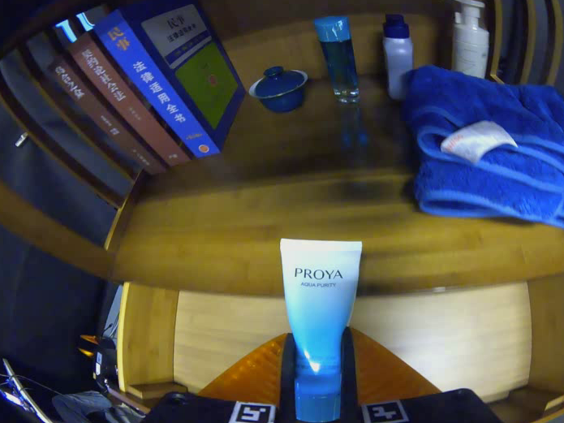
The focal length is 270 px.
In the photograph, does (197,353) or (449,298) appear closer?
(449,298)

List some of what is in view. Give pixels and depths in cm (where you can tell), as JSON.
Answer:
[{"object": "desk", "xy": [250, 243], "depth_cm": 23.4}, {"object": "tall clear blue bottle", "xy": [339, 60]}, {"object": "white pump bottle", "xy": [469, 36]}, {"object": "open drawer", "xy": [445, 336], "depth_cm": 21.6}, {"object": "white label", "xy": [476, 140], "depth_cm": 13.5}, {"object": "small dark blue lidded bowl", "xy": [279, 88], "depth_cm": 28.8}]

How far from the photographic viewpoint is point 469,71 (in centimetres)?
20.9

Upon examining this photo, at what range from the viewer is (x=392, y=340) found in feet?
0.777

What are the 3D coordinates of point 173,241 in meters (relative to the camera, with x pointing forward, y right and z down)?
(0.266, -0.117, 0.034)

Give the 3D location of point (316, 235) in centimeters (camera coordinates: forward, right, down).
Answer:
(21.7, 2.9, 2.3)

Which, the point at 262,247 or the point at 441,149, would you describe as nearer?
the point at 441,149

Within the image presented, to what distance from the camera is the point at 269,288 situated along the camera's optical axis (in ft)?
0.667

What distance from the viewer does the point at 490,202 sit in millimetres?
146

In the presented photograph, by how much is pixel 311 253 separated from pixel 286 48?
1.122 feet

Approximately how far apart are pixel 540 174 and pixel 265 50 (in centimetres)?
37.7

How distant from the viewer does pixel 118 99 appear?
227 mm

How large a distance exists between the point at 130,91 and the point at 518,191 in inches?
14.38

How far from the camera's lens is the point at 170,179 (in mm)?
329

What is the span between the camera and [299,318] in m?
0.128

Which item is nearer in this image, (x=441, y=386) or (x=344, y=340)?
(x=344, y=340)

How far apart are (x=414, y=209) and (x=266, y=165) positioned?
161 millimetres

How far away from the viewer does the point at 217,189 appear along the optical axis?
0.942 ft
